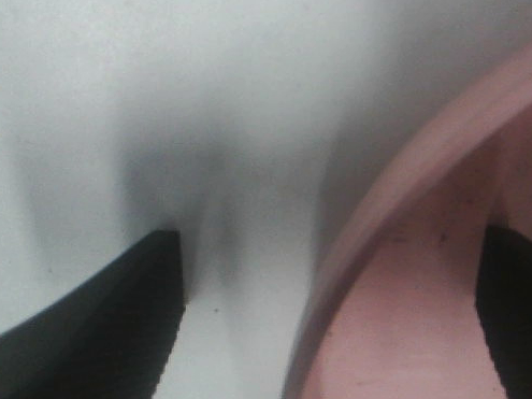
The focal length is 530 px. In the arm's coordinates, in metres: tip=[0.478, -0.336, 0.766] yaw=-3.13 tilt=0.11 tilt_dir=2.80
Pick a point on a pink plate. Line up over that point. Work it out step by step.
Pink plate: pixel (415, 171)
Where the gripper would land: (329, 264)
Offset right in the image ≈ 0.018 m
Offset up in the image ≈ 0.023 m
Image right, in the arm's axes = (cos(yaw), sin(yaw)) = (cos(-3.13), sin(-3.13)) = (-1.000, -0.012)
Image up, in the arm's axes = (-sin(yaw), cos(yaw)) = (0.012, -1.000)
Move = offset right * image right + offset up * image up = 0.018 * (-1.000, -0.012) + 0.023 * (0.012, -1.000) = (-0.018, -0.023) m
New position = tip + move = (0.478, -0.336) + (-0.018, -0.023) = (0.460, -0.359) m
Length of the move = sqrt((-0.018)^2 + (-0.023)^2) = 0.029 m
Lined up before moving (within 0.02 m)? 0.029 >= 0.02, so no
